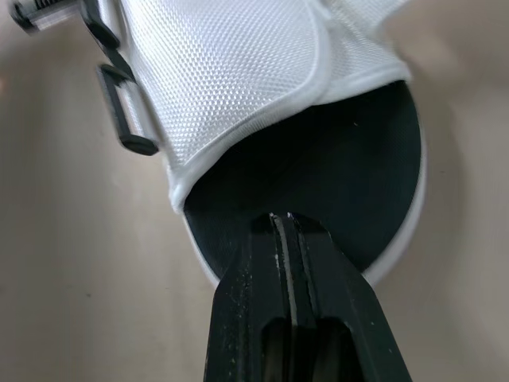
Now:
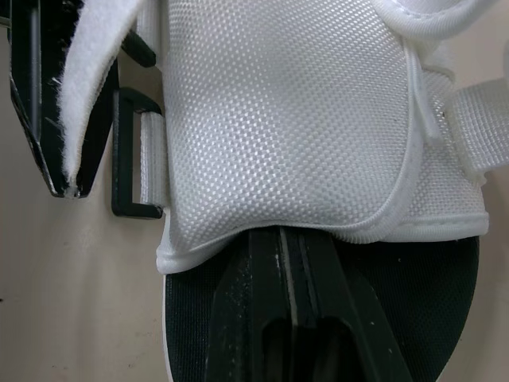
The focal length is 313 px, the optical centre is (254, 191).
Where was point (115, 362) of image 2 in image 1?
[177, 288]
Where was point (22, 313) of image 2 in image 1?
[101, 275]
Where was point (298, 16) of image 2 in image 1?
out of view
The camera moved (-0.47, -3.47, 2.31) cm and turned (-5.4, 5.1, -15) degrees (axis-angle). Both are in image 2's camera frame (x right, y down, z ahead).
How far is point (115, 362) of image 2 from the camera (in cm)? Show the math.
Same point in image 1: (177, 288)
Lens distortion: small
Corrected for the turn = (177, 288) rotated by (5.4, -5.1, 15) degrees = (130, 232)
Disparity in y = 232 − 362 = -130 px
Pixels from centre = 232 − 191 = 41 px
Depth = (focal length × move down − pixels from centre × move ahead) ÷ disparity = (313 × (-3.47) − 41 × 2.31) ÷ (-130) = (-1086.11 − 94.71) ÷ (-130) = -1180.82 ÷ (-130) = 9.1 cm
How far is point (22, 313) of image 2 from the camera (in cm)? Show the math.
Same point in image 1: (101, 275)
Lens distortion: small
Corrected for the turn = (101, 275) rotated by (5.4, -5.1, 15) degrees = (54, 201)
Disparity in y = 201 − 313 = -112 px
Pixels from centre = 201 − 191 = 10 px
Depth = (focal length × move down − pixels from centre × move ahead) ÷ disparity = (313 × (-3.47) − 10 × 2.31) ÷ (-112) = (-1086.11 − 23.1) ÷ (-112) = -1109.21 ÷ (-112) = 9.9 cm
